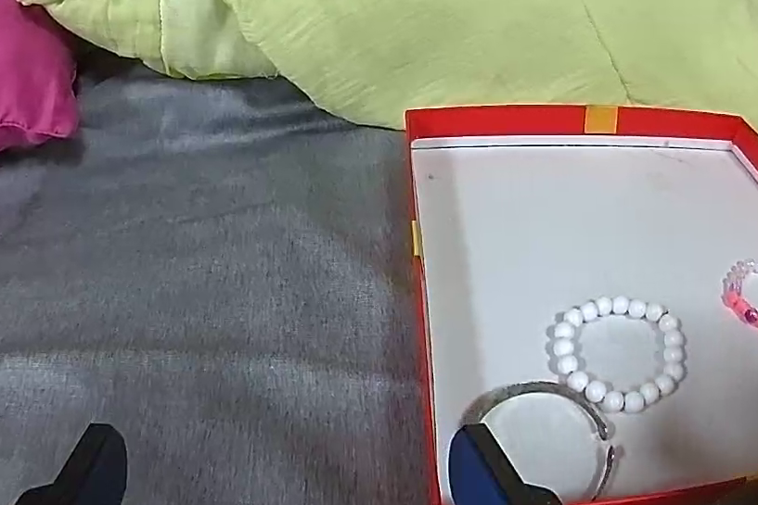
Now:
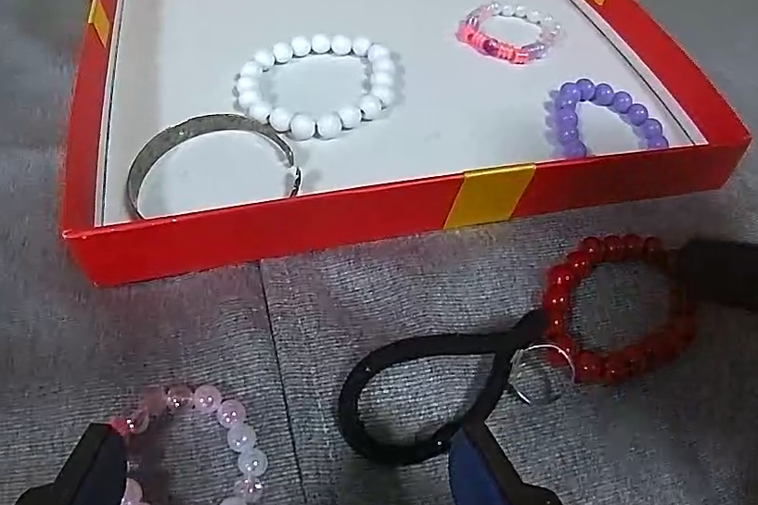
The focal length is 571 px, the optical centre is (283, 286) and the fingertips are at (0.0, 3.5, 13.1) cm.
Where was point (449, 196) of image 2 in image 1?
[729, 490]
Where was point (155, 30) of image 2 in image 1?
[462, 256]
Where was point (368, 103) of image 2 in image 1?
[663, 379]
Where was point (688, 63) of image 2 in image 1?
out of view
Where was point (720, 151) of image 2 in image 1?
out of view
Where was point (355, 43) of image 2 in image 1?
[649, 309]
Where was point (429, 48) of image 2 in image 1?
[701, 311]
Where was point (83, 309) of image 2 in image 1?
out of view
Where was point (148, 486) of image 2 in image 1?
out of view
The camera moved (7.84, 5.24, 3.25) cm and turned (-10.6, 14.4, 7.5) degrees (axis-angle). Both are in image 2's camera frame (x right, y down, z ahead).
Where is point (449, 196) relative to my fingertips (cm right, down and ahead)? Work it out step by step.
Match in image 1: (729, 490)
Lens distortion: too large to triangulate
Estimated depth ≈ 17.2 cm
Right of the camera ≈ 5.2 cm
Down from the camera ≈ -2.8 cm
Offset = (right, down, depth) - fingertips = (5.2, -2.8, 17.2) - (0.0, 3.5, 13.1) = (5.2, -6.3, 4.1) cm
Would the fingertips close on that exact spot? no
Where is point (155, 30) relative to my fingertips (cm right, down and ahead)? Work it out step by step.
Match in image 1: (462, 256)
Lens distortion: too large to triangulate
Estimated depth ≈ 26.5 cm
Right of the camera ≈ -6.5 cm
Down from the camera ≈ -13.1 cm
Offset = (right, down, depth) - fingertips = (-6.5, -13.1, 26.5) - (0.0, 3.5, 13.1) = (-6.5, -16.6, 13.4) cm
Would the fingertips close on that exact spot? no
